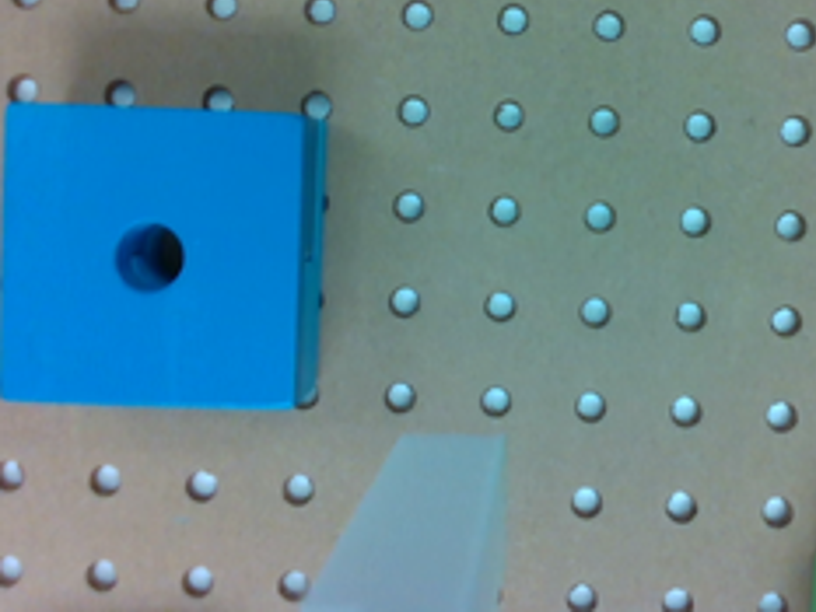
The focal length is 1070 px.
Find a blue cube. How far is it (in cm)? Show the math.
Pixel: (155, 257)
Edges: (157, 402), (168, 109)
Size in pixels = sqrt((168 - 157)^2 + (402 - 109)^2) = 293 px
Physical size ≈ 6.9 cm
Depth = focal length * physical size / size in pixels = 1070 * 6.9 / 293 = 25.2 cm
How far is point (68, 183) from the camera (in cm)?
25.3
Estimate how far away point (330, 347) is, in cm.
28.4
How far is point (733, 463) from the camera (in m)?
0.286
